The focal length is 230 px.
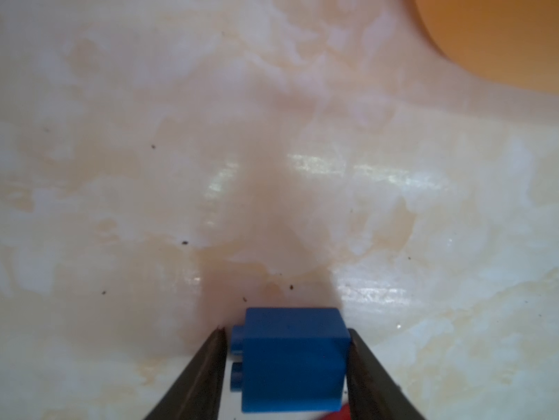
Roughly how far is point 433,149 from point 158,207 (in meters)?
0.10

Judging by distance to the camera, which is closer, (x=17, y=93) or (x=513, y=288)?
(x=17, y=93)

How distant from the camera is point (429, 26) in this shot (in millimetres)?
69

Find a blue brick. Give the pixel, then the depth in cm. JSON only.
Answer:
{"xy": [291, 359], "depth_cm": 8.4}

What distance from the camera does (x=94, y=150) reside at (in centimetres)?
7.9

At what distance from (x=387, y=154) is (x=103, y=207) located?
0.337ft

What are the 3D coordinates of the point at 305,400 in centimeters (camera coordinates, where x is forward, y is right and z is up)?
(8.7, 1.0, -6.5)

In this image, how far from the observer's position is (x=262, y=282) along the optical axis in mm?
94

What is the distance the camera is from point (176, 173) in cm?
8.2

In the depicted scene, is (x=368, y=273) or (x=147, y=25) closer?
(x=147, y=25)

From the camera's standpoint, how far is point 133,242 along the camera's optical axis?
0.286 feet

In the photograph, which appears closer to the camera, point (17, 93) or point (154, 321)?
point (17, 93)

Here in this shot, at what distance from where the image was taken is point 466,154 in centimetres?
8.6

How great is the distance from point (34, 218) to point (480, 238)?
0.17 m

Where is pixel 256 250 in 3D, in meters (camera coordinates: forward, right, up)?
(0.091, -0.009, -0.014)

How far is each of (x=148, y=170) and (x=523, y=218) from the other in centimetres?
14.7

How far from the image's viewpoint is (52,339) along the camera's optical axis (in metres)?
0.09

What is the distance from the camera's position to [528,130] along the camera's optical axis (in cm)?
8.6
